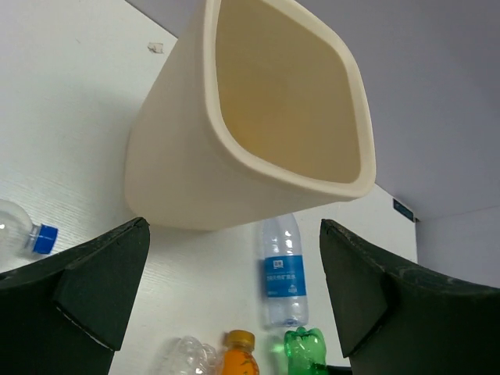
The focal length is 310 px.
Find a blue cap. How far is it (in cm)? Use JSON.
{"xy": [48, 234], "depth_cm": 32.3}
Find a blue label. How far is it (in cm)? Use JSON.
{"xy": [285, 280], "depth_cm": 47.8}
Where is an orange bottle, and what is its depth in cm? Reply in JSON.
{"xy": [238, 362], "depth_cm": 39.7}
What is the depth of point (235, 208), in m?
0.319
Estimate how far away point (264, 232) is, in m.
0.535
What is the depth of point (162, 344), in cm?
39.8
